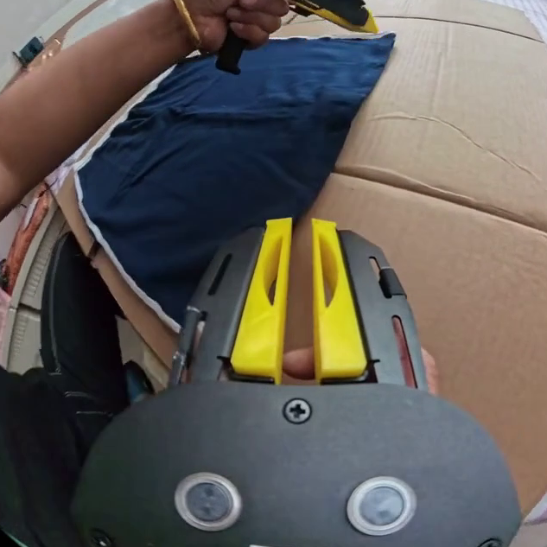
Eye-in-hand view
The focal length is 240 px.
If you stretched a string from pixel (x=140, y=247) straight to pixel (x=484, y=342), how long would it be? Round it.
48 centimetres
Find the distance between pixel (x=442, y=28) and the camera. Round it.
27 centimetres
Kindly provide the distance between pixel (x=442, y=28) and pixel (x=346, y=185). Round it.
55 centimetres
